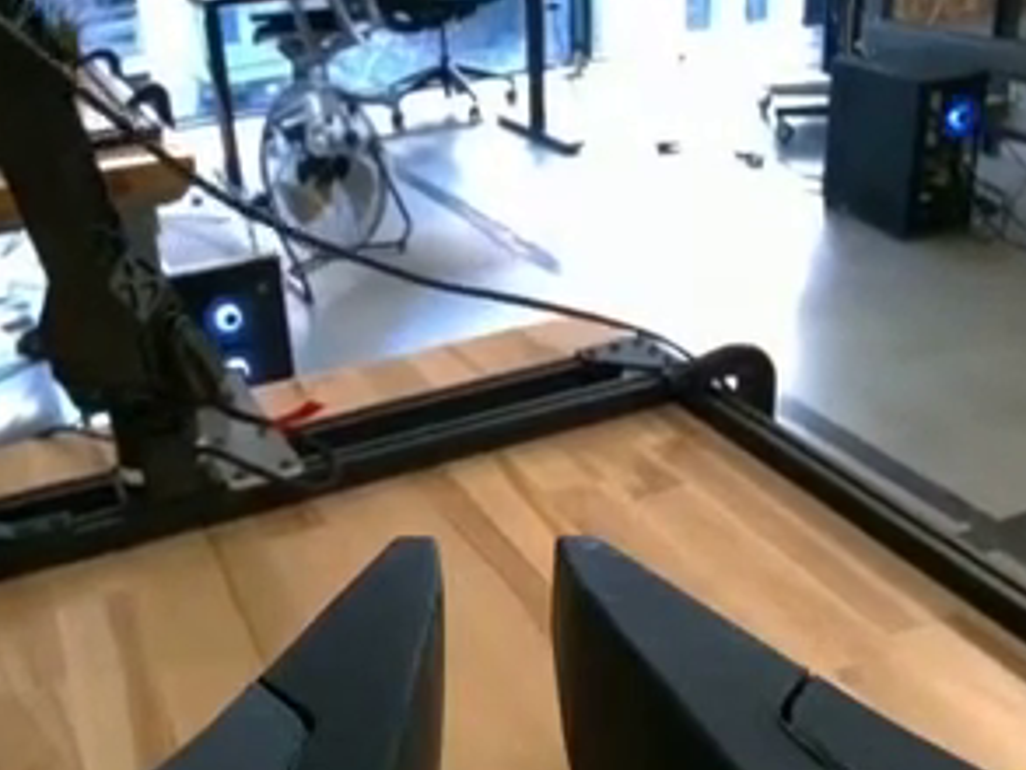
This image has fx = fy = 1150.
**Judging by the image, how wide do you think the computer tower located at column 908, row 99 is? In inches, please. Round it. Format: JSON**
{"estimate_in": 17}

